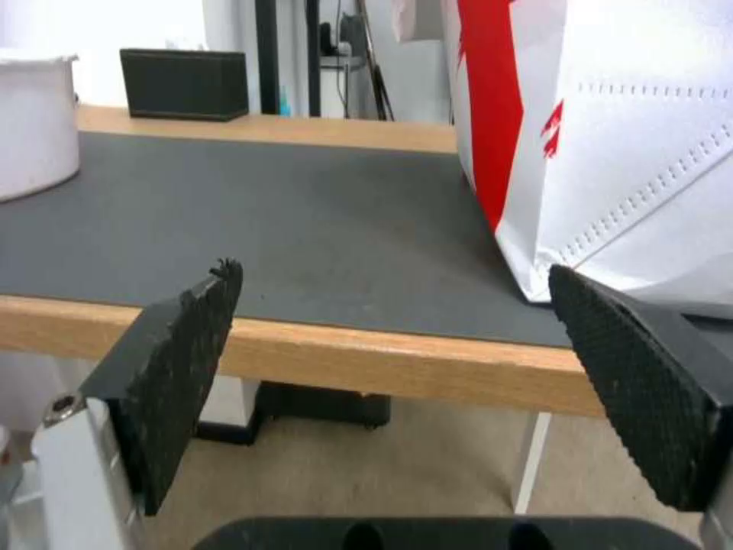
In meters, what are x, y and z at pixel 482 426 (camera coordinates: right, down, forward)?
(0.382, 0.389, 1.244)

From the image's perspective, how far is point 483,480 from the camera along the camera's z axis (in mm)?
1093

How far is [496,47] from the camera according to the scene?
0.231 metres

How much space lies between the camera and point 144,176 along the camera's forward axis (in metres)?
0.443

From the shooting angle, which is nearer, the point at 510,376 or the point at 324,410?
the point at 510,376

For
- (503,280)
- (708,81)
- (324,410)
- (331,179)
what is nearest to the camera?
(708,81)

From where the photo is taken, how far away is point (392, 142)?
2.038 ft

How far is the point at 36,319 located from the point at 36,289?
0.020 meters

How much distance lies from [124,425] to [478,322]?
0.661ft

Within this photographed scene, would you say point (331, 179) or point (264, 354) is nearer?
point (264, 354)

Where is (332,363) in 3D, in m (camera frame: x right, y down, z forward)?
(-0.021, 0.041, 0.225)

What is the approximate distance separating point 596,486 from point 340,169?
1.067m

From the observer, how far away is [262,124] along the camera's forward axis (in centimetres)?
71.9

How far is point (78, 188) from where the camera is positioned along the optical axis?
0.403m

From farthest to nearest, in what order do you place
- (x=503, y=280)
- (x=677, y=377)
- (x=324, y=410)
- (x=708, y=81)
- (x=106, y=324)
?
(x=324, y=410), (x=503, y=280), (x=106, y=324), (x=708, y=81), (x=677, y=377)

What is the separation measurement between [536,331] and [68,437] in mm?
228

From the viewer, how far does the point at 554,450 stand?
3.784ft

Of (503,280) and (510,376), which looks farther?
(503,280)

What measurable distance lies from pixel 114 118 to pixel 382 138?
550 mm

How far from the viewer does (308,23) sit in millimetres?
1400

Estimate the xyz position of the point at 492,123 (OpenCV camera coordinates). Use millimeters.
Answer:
(82, -73, 245)

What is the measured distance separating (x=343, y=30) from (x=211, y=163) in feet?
7.705

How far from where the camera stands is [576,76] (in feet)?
0.671
